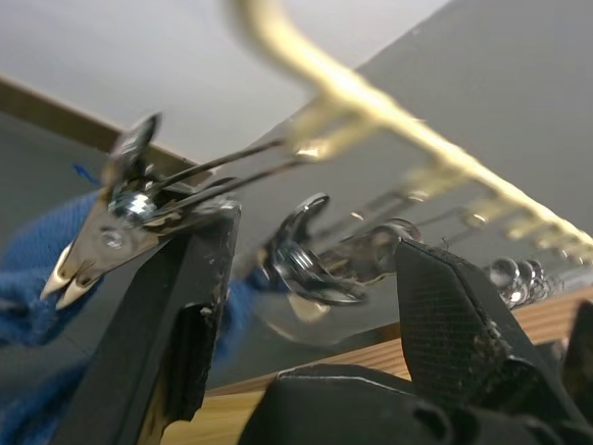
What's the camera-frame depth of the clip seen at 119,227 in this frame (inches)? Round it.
3 in

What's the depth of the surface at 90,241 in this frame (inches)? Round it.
3 in

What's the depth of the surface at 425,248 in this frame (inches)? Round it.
4 in

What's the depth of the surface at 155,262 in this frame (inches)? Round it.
3 in

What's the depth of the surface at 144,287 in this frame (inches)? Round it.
3 in

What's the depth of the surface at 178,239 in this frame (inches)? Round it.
3 in

